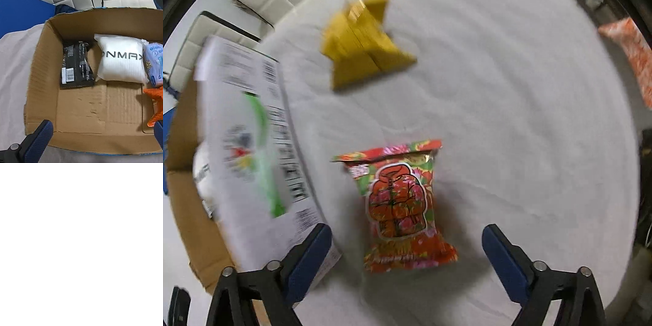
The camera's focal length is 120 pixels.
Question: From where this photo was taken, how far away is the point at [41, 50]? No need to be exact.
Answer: 24 cm.

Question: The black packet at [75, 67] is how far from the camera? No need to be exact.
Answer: 28 cm.

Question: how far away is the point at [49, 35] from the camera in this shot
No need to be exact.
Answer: 26 cm.

